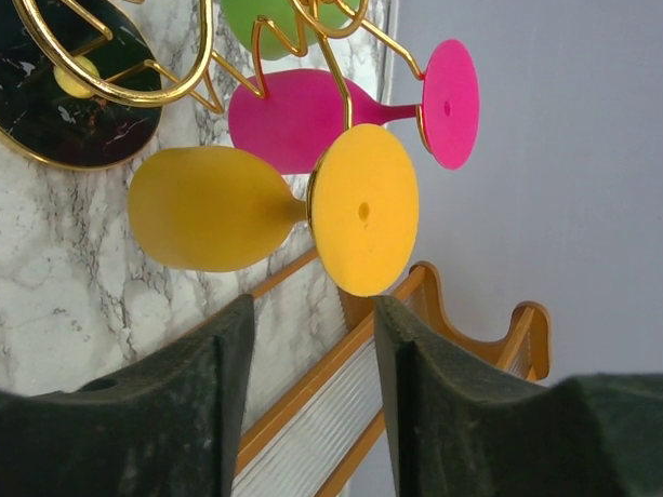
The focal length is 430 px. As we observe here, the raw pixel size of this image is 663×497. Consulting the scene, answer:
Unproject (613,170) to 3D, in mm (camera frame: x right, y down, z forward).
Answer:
(368, -102, 547)

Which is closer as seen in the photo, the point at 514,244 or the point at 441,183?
the point at 514,244

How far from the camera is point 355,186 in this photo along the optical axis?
0.588 ft

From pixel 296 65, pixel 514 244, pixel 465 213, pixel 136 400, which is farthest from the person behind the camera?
pixel 465 213

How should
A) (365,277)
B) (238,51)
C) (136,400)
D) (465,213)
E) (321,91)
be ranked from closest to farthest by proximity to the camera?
(136,400), (365,277), (321,91), (238,51), (465,213)

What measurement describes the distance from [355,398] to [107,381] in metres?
0.649

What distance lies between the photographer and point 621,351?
0.527 m

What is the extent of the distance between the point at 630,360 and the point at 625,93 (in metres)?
0.343

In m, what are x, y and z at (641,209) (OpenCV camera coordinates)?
(0.390, -0.050, 0.526)

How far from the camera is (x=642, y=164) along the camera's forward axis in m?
0.528

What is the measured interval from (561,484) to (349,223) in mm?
146

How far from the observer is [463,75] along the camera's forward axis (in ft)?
0.854

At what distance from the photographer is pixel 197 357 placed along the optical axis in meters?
0.091

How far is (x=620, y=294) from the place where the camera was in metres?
0.532

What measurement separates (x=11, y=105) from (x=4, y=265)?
0.409 feet

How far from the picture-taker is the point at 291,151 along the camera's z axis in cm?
30.6

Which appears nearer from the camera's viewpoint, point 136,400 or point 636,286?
point 136,400

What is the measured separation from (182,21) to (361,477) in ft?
2.391

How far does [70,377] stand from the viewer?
382mm

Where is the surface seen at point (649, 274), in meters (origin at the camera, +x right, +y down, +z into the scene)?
(0.392, 0.033, 0.515)

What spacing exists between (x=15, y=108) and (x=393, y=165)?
305mm

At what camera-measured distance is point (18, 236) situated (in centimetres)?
34.5
